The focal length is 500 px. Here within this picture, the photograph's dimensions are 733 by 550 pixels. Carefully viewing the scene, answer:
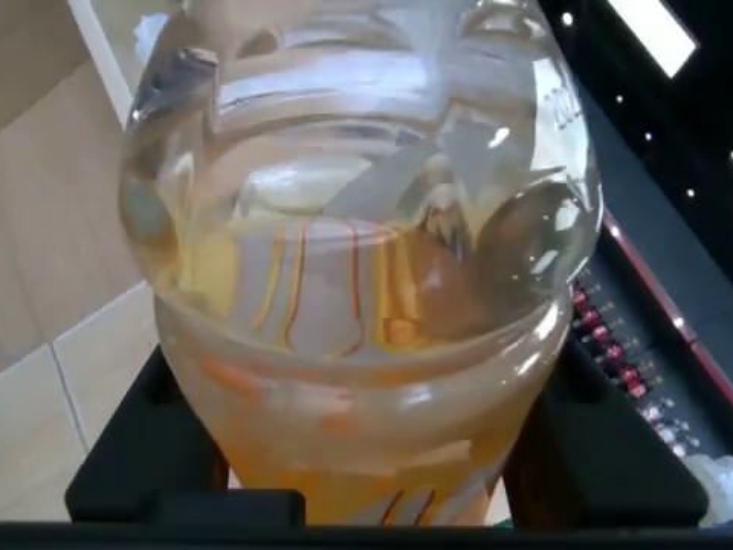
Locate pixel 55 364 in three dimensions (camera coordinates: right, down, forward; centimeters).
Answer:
(-24.0, 6.9, 36.8)

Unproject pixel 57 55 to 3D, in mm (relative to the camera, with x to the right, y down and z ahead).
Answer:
(-632, -449, 973)

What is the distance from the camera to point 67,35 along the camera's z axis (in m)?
0.949

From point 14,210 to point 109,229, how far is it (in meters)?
0.263

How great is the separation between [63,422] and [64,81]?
95.2 centimetres

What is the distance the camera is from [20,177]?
1.022 m

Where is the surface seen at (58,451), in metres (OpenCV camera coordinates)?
(-0.229, 0.132, 0.355)

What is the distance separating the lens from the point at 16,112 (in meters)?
1.030

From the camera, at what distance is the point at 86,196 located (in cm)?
97.4

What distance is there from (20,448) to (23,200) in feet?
2.783

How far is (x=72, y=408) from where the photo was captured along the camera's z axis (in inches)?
14.06

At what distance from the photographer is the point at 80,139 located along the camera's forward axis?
99.9 centimetres

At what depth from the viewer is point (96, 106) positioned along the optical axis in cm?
100.1

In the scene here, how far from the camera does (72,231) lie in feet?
3.182

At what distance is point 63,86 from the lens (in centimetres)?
102.9

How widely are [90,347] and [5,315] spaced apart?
0.819 m

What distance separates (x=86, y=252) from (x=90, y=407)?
2.331ft

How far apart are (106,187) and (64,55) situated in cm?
29.3
